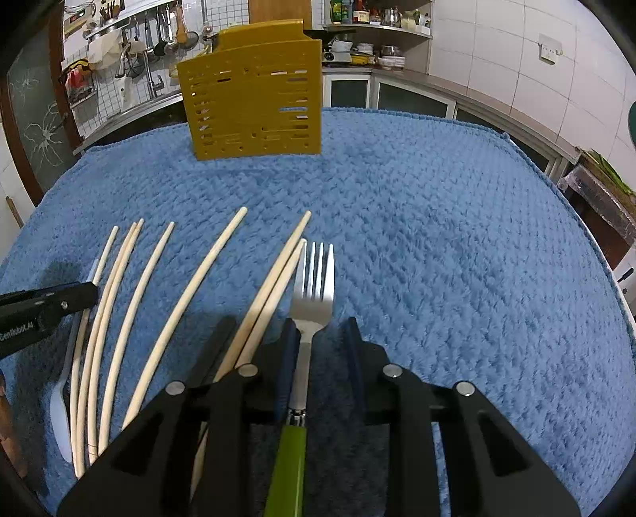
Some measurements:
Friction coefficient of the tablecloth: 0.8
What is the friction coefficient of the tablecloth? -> The tablecloth's friction coefficient is 0.8.
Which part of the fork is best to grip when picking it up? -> Its handle, away from the prongs.
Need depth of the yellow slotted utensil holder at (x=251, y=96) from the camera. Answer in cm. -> 19.9 cm.
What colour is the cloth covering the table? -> The cloth covering the table is blue.
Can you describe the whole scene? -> A round table with a textured cover stands in a kitchen, with chopsticks, a fork and a slotted holder on it. Dark gripper jaws reach in from the bottom of the view. Behind the table are cabinets, shelves with jars and dishes, and hanging utensils.
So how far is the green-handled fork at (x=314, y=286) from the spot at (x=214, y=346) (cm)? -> 6.6 cm.
